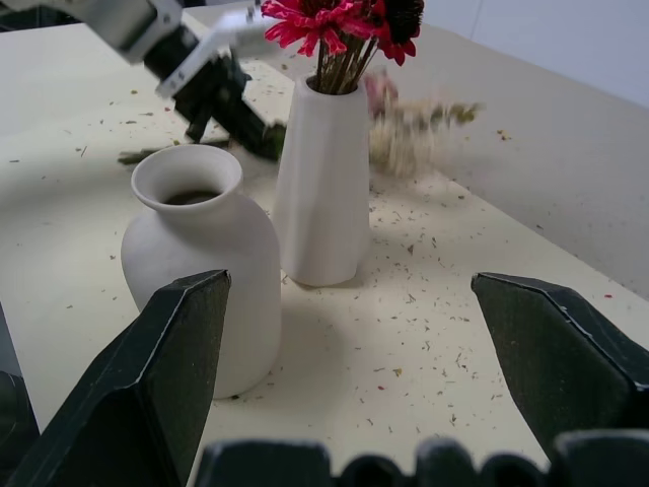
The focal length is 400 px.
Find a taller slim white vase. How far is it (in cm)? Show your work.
Position in the image: (320, 212)
Edges: (278, 181), (368, 181)
Apparent size = 368 - 278 = 90 px
Physical size ≈ 5.9 cm
Distance from the camera = focal length × physical size / apparent size = 400 × 5.9 / 90 = 26.2 cm
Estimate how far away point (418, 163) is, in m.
0.434
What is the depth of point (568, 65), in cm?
65.5
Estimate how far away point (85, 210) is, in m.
0.349
